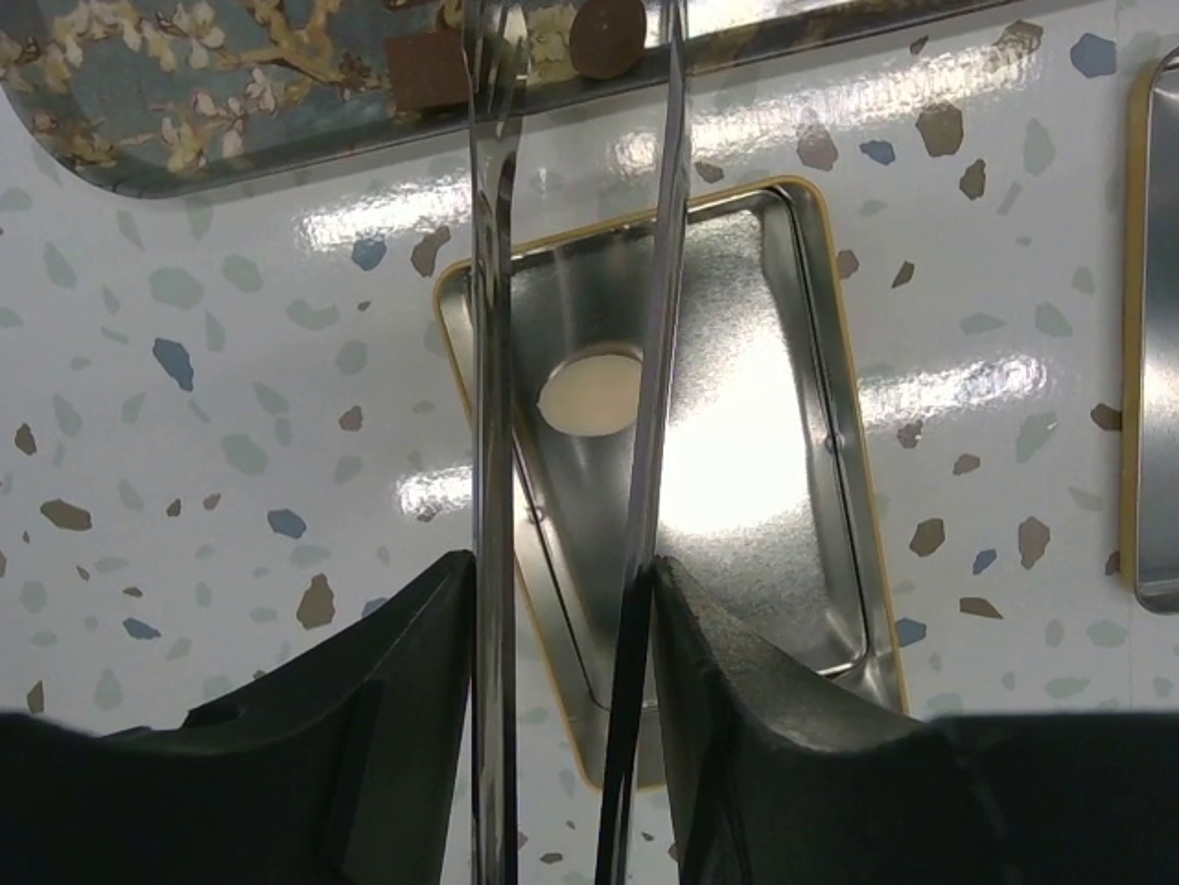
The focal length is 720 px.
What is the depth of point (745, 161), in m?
0.239
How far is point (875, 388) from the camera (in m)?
0.258
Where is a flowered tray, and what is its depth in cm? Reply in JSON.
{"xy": [153, 96], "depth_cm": 23.9}
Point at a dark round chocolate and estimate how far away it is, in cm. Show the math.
Location: (608, 35)
Endpoints: (570, 39), (643, 39)
Size in pixels = 643 − 570 = 73 px
Real size ≈ 2.2 cm
Distance from the camera = focal length × real size ÷ size in pixels = 720 × 2.2 ÷ 73 = 21.7 cm
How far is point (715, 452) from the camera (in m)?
0.266
